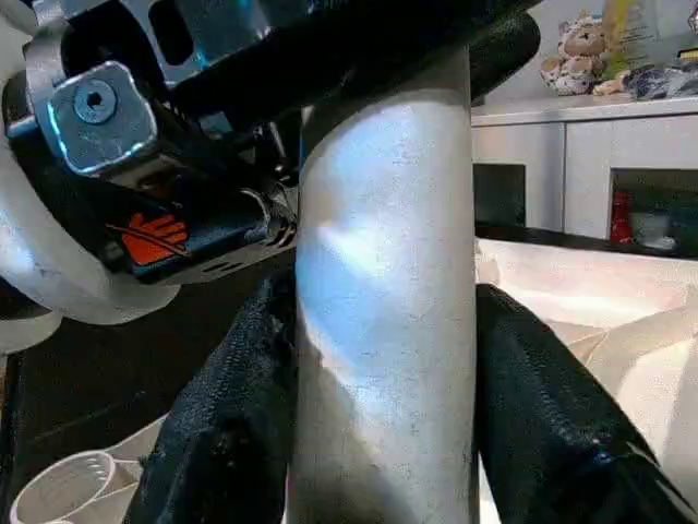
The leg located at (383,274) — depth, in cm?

8.4 centimetres

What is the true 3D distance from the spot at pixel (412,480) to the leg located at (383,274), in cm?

3.9 centimetres

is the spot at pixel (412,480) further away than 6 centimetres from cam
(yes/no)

Yes

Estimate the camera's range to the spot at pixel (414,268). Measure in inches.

3.3 inches

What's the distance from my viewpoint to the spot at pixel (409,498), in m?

0.078 metres

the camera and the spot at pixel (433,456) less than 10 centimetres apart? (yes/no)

Yes

